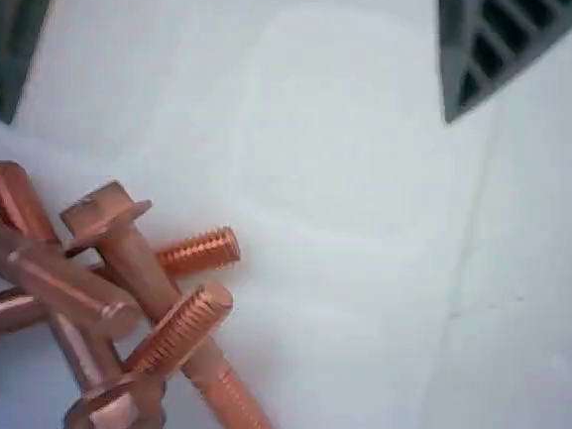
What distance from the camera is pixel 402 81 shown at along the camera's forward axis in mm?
187

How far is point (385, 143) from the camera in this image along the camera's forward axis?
18.8cm

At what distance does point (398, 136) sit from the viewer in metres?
0.188

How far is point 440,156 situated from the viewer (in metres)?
0.190

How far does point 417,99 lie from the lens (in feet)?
0.618

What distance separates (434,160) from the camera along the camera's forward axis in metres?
0.190
